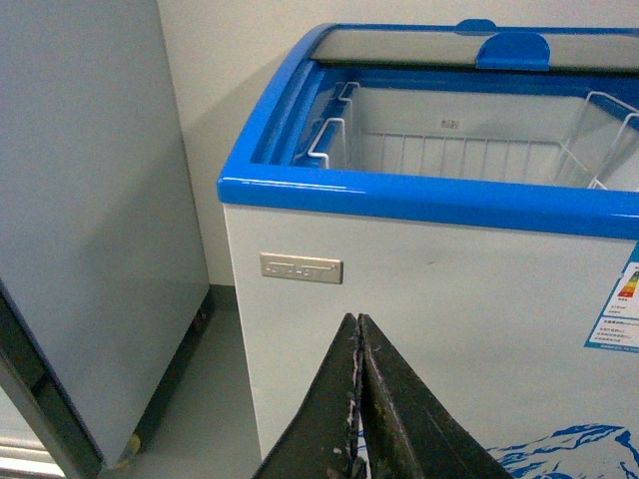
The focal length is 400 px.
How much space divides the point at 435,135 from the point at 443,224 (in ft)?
1.787

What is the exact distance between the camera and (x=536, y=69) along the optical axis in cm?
45.2

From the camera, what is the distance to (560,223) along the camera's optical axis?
27.4 cm

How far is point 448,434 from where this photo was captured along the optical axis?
0.063 m

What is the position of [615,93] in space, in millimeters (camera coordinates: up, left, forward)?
(235, -457, 609)

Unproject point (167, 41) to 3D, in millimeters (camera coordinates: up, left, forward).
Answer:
(417, 311, 808)

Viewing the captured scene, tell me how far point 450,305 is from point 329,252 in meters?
0.111

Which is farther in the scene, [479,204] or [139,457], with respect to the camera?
[139,457]

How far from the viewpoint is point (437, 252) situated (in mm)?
308

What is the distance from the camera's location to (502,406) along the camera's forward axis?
39.0 centimetres

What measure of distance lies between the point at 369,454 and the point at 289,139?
346 millimetres

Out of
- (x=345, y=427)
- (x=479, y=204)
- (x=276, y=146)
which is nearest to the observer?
(x=345, y=427)

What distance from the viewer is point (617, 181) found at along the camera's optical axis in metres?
0.561

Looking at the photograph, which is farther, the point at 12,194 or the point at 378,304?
the point at 12,194

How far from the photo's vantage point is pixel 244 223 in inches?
12.80

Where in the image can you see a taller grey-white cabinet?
(90, 219)

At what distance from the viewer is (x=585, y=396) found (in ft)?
1.202

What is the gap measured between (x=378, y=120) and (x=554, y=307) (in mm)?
545
